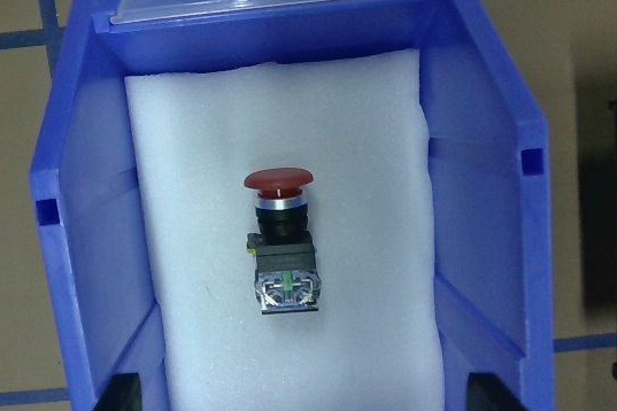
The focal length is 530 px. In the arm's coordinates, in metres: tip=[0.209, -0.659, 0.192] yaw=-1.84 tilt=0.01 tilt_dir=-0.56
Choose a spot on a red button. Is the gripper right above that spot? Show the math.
Red button: at (280, 181)
Where the gripper would land: (291, 273)
Offset right in the picture ≈ -0.005 m
Offset up in the picture ≈ 0.051 m
Picture right, in the arm's axes = (cos(yaw), sin(yaw)) = (cos(-1.84), sin(-1.84)) = (-0.266, -0.964)
Picture up, in the arm's axes = (-sin(yaw), cos(yaw)) = (0.964, -0.266)
Move = offset right × picture right + offset up × picture up = -0.005 × (-0.266, -0.964) + 0.051 × (0.964, -0.266) = (0.050, -0.009) m
Target = tip + move = (0.209, -0.659) + (0.050, -0.009) = (0.259, -0.668) m
Length of the move = √(0.050² + (-0.009)²) = 0.051 m
Lined up (within 0.02 m)? 0.051 ≥ 0.02, so no
